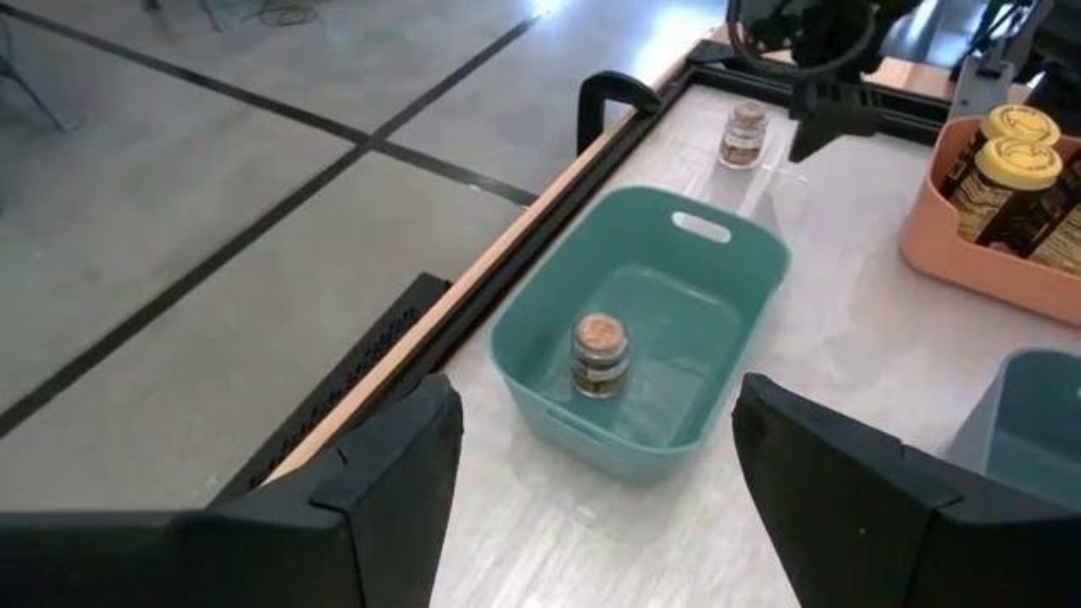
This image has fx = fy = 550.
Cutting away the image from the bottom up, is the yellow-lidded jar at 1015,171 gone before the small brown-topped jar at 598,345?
no
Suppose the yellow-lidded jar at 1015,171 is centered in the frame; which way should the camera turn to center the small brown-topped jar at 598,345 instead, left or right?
left
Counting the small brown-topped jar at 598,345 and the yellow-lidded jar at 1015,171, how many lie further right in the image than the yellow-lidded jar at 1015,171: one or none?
none
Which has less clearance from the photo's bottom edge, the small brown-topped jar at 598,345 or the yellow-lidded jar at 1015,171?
the small brown-topped jar
